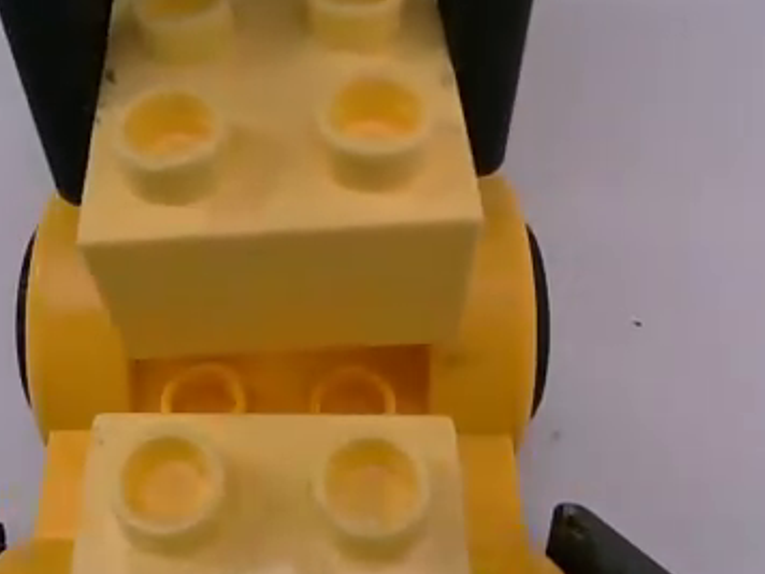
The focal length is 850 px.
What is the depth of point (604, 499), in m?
0.107
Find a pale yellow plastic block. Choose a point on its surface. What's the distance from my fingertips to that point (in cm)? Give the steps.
Where the fingertips would meet: pixel (271, 559), depth ≈ 9.5 cm
Pale yellow plastic block: pixel (284, 203), depth ≈ 6.9 cm
Forward = object depth - fingertip depth = 6.9 - 9.5 = -2.6 cm
Right of the fingertips ≈ 0.1 cm
Down from the fingertips ≈ -3.9 cm
Total distance = sqrt(forward^2 + right^2 + down^2) = sqrt((-2.6)^2 + 0.1^2 + (-3.9)^2) = 4.7 cm
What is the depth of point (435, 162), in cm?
7.0
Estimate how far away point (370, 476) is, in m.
0.072
